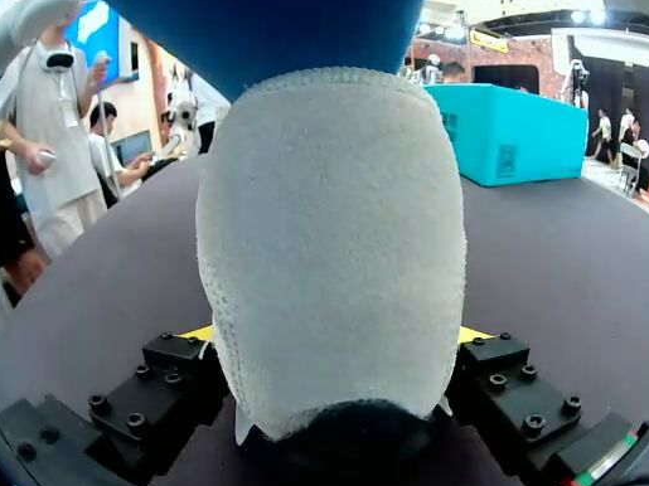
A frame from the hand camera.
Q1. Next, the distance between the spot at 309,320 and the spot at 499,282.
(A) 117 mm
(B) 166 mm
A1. (B)

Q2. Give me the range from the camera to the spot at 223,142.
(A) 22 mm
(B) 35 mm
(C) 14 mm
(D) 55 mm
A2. (D)

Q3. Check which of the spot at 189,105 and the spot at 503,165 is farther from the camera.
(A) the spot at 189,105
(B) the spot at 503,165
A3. (A)

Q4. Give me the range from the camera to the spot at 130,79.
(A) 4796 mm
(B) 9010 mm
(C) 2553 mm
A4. (C)

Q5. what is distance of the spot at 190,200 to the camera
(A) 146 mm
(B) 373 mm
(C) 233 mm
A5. (B)

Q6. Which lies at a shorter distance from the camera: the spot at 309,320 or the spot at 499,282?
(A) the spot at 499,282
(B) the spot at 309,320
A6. (B)

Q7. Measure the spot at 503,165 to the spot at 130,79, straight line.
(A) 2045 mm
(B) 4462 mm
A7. (B)

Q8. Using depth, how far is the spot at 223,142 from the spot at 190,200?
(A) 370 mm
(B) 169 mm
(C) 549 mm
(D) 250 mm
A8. (A)

